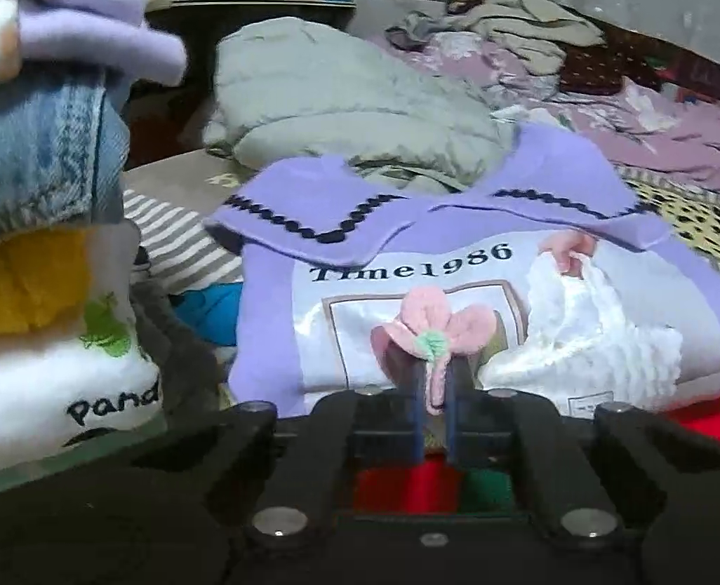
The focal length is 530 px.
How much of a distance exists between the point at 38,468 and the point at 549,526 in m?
0.196

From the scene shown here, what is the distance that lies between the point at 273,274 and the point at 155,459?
12.6 cm

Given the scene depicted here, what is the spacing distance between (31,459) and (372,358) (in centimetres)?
14.0

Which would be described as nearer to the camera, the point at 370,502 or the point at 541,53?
the point at 370,502

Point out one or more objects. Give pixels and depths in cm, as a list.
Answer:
- scalloped collar (552, 174): 26.3 cm

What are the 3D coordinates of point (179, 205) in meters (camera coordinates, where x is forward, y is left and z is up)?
(0.539, 0.198, 0.090)

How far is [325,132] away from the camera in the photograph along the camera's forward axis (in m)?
0.487

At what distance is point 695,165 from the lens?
845 mm

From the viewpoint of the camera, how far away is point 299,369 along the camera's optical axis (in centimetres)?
16.6

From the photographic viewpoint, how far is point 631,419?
0.085 metres

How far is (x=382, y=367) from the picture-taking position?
160 millimetres

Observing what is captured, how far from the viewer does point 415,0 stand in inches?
54.77

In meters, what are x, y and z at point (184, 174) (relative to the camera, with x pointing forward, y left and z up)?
(0.620, 0.224, 0.143)

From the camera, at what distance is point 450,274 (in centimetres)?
19.2

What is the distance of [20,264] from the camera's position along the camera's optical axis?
13.9 centimetres

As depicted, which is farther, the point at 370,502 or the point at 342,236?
the point at 342,236

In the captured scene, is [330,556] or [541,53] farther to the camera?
[541,53]
